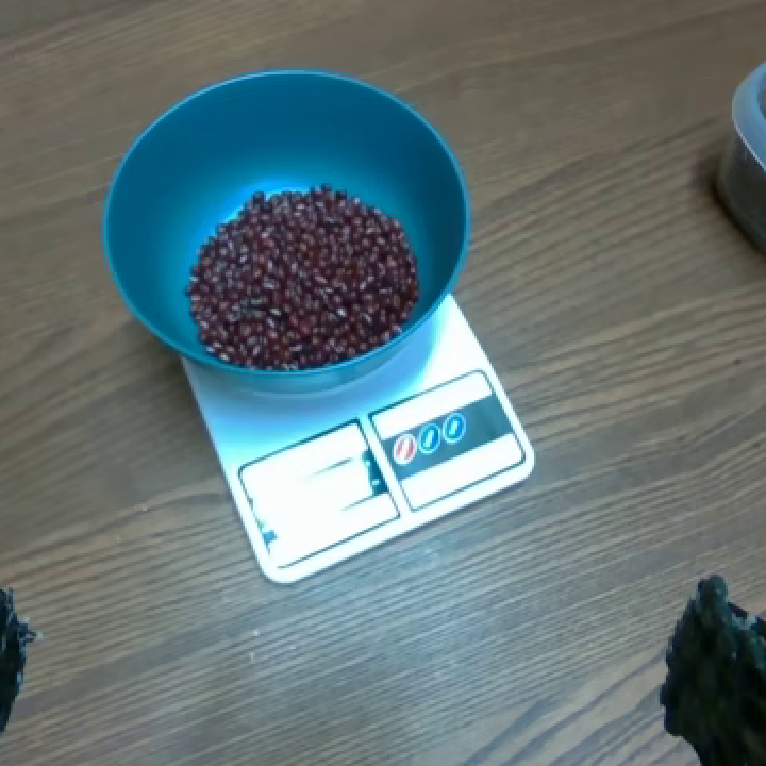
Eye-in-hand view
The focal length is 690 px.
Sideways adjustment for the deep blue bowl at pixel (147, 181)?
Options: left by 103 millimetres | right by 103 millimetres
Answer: left by 103 millimetres
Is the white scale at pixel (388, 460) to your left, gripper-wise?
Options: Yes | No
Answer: No
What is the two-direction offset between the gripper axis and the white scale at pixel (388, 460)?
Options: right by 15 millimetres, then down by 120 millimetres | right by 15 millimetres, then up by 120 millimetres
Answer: right by 15 millimetres, then down by 120 millimetres
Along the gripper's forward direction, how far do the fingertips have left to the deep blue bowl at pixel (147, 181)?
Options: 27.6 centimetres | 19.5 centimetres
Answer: 27.6 centimetres
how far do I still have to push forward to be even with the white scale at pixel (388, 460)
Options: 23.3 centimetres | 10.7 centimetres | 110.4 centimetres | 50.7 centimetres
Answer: 23.3 centimetres
